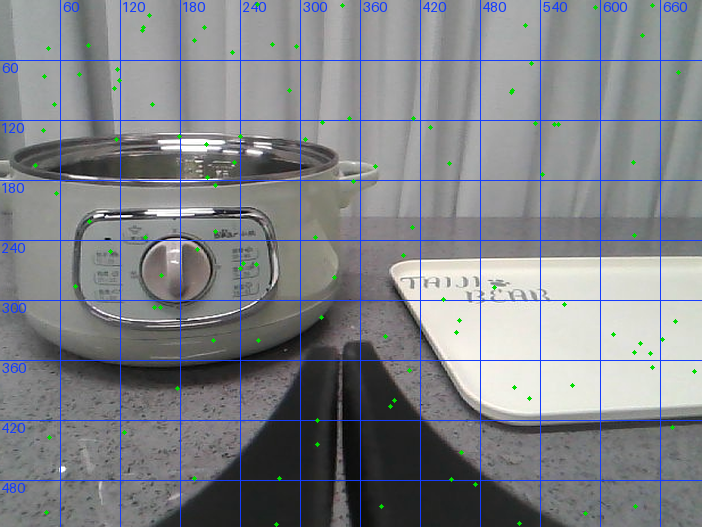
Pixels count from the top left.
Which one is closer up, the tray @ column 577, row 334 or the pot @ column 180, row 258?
the pot
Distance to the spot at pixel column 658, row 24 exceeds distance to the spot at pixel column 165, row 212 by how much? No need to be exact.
46 cm
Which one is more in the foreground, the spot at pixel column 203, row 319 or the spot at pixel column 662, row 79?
the spot at pixel column 203, row 319
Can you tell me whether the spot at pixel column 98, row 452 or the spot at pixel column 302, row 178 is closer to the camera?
the spot at pixel column 98, row 452
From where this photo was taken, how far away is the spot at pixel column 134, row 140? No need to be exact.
50 cm
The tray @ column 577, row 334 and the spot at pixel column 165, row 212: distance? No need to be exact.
33 cm
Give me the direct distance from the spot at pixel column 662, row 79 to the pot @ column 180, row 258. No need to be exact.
77 cm
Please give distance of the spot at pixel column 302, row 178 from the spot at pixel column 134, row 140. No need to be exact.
22 cm
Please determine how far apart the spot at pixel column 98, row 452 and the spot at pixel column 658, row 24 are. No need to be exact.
85 cm
